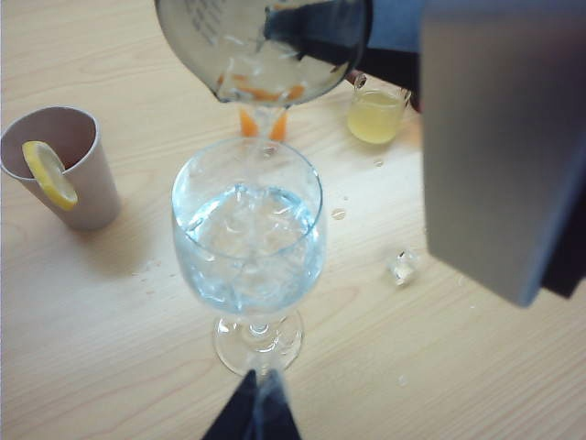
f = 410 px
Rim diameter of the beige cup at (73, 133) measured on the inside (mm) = 68
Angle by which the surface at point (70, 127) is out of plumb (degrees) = 14
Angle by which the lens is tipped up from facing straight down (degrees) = 32
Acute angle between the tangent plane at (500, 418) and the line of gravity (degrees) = 90
